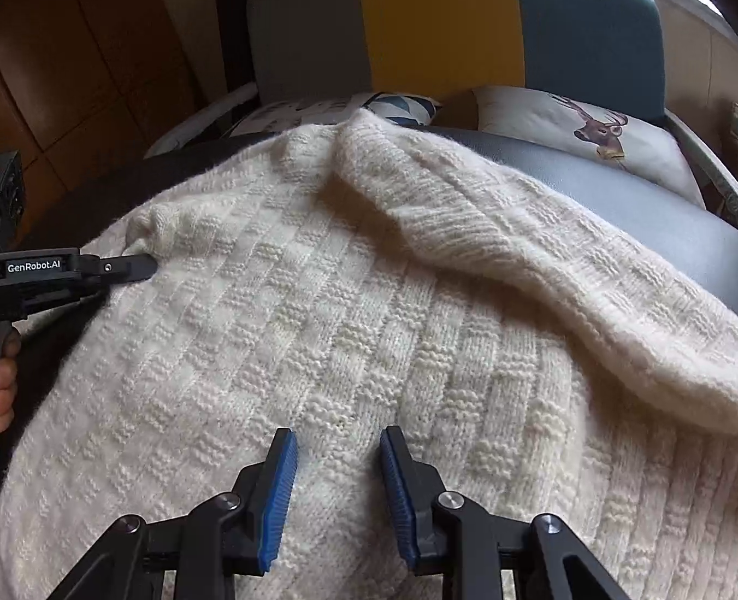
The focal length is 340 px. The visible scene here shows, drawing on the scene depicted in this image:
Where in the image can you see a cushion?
(591, 129)

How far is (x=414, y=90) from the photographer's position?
0.732m

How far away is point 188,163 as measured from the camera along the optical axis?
38.9 cm

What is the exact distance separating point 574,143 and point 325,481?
65.1cm

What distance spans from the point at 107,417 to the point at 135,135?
1.359 meters

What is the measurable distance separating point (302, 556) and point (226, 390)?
77mm

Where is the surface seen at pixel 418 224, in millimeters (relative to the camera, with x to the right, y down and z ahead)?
(25, -38, 166)

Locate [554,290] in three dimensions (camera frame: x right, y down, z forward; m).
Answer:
(0.082, -0.006, 0.132)

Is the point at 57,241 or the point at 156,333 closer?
the point at 156,333

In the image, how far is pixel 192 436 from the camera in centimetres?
11.8

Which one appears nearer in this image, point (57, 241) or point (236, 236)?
point (236, 236)

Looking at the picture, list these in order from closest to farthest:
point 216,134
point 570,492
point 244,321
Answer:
1. point 570,492
2. point 244,321
3. point 216,134

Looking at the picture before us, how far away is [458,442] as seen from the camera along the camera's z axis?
0.107 metres

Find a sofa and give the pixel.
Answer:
(443, 25)

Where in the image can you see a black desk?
(618, 178)

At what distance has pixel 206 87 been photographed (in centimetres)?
118.1

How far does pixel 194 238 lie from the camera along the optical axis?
8.06 inches

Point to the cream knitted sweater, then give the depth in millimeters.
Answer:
(345, 337), 142 millimeters

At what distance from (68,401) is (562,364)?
10.59 inches

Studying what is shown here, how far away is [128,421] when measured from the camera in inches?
4.94

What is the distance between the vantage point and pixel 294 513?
0.096 m
